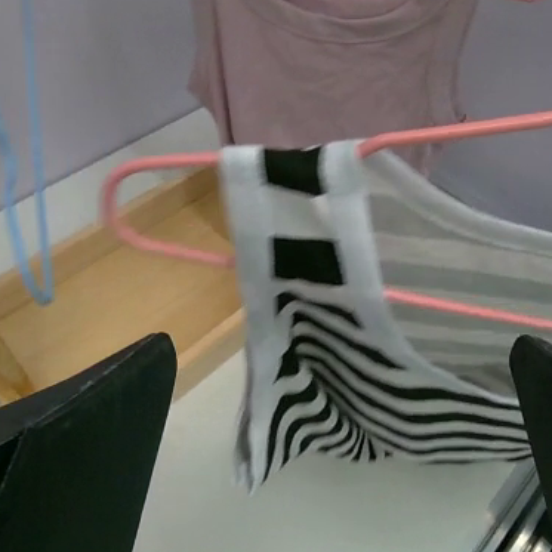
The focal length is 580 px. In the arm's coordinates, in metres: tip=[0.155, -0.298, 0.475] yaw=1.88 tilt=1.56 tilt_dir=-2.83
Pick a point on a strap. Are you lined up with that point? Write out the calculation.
Strap: at (310, 259)
Where the gripper would land if it went straight down: below the image
Offset right in the image ≈ -0.012 m
Offset up in the image ≈ 0.052 m
Image right, in the arm's axes = (cos(yaw), sin(yaw)) = (cos(1.88), sin(1.88)) = (-0.304, 0.953)
Image up, in the arm's axes = (-sin(yaw), cos(yaw)) = (-0.953, -0.304)
Move = offset right · image right + offset up · image up = -0.012 · (-0.304, 0.953) + 0.052 · (-0.953, -0.304) = (-0.046, -0.027) m
New position = tip + move = (0.155, -0.298) + (-0.046, -0.027) = (0.109, -0.325) m
Distance to move = √((-0.046)² + (-0.027)²) = 0.053 m
Lined up (within 0.02 m)? 0.053 ≥ 0.02, so no
